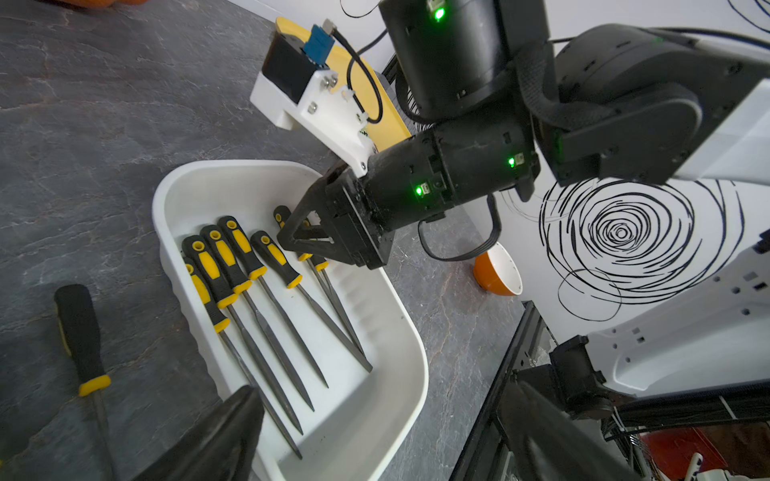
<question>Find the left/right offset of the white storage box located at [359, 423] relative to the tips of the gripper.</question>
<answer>Something like 2.0 centimeters left.</answer>
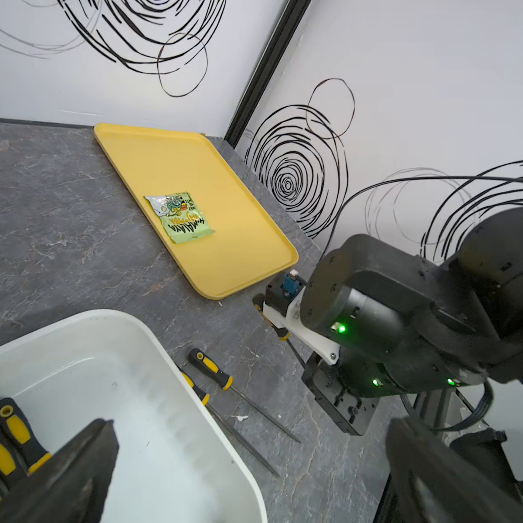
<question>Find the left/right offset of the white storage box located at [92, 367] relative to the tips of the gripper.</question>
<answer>Something like 16.0 centimeters left.</answer>
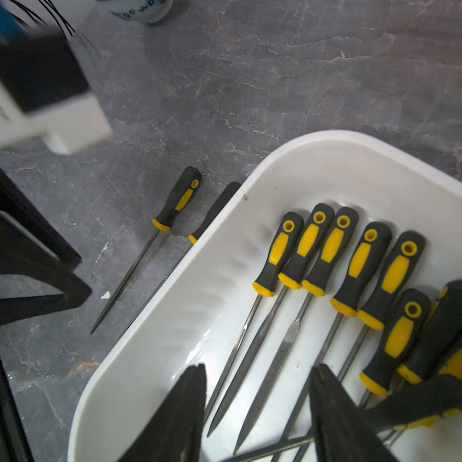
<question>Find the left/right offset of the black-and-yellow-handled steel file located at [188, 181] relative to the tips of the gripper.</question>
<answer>Something like 6.3 centimeters left.</answer>
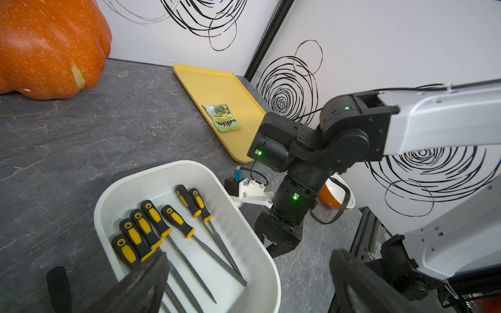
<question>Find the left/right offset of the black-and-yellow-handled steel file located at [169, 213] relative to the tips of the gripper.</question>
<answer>Something like 12.4 centimeters left.</answer>
